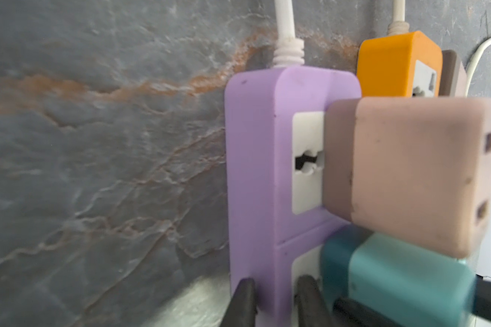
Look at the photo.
Q1. If the goal is to get the beige plug at x=412, y=152 nearer the photo's vertical midline, should I tap its right or left side?
A1. right

Q2. To line up the gripper with the beige plug at x=412, y=152, which way, left or right, should the gripper be moved in the camera's view?
A2. right

Q3. If y increases upward from the bottom of the image, is the y of the beige plug at x=412, y=152 minus the y of the purple power strip at x=273, y=236 positive or negative?
A3. positive

